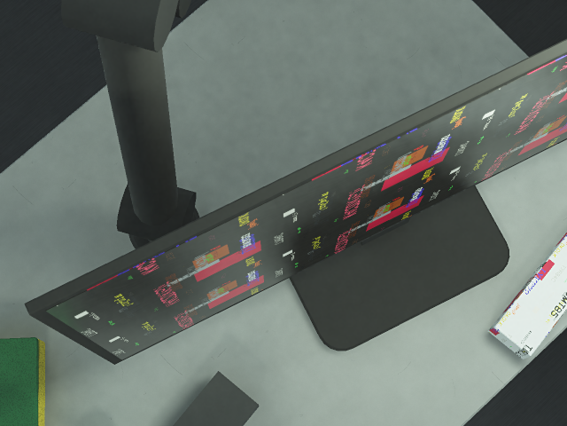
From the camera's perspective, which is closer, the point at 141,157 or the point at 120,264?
the point at 120,264

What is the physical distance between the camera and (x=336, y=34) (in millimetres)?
1248

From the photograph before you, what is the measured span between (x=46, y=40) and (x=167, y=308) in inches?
44.54

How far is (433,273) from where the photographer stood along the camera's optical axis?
3.876ft

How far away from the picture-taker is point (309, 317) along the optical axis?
117.4 cm

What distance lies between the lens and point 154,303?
2.853 feet

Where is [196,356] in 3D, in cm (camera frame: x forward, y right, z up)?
(117.3, -9.0, -14.8)

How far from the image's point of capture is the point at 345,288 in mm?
1178

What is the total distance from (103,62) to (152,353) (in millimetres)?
453

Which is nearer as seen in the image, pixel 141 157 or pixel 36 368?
pixel 141 157

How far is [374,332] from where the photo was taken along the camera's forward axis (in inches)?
46.00

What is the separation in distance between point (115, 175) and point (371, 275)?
0.958 ft

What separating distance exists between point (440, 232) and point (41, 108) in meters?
0.942

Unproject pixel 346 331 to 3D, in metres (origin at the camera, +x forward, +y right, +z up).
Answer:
(1.169, 0.065, -0.122)

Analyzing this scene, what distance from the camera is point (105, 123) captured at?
1225 mm

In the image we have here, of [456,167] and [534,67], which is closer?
[534,67]

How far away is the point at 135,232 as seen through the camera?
3.568 ft
